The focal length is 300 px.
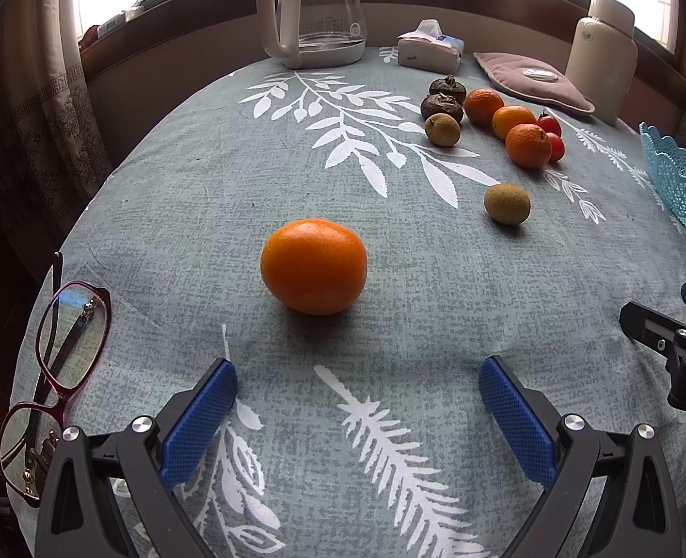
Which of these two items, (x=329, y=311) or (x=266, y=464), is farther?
(x=329, y=311)

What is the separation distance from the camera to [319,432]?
3.81 inches

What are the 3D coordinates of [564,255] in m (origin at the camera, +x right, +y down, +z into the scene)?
(0.126, -0.013, 0.136)

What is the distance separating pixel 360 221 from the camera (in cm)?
15.6

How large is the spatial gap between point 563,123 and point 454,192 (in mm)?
255

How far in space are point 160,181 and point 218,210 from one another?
3.00 inches

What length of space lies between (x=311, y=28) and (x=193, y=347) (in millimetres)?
504

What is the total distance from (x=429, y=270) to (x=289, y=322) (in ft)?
0.220

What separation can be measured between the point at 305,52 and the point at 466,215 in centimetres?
38.9

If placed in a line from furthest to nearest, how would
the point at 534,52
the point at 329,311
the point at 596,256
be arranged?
1. the point at 534,52
2. the point at 596,256
3. the point at 329,311

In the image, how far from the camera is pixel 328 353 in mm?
115

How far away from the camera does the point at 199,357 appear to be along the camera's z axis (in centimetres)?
11.4

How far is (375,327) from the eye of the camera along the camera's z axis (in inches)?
4.72

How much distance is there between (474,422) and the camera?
0.309ft

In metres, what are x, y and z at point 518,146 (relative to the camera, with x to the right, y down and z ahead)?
(0.132, -0.101, 0.182)

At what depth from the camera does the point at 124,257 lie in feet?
0.468

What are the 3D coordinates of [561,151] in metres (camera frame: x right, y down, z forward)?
(0.188, -0.111, 0.190)

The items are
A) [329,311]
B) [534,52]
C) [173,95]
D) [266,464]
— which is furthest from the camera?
[173,95]

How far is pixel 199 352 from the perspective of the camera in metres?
0.116

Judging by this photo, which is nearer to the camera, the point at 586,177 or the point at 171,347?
the point at 171,347

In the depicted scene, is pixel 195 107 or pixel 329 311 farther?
pixel 195 107

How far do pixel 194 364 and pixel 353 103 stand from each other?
0.270m

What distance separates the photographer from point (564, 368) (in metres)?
0.101
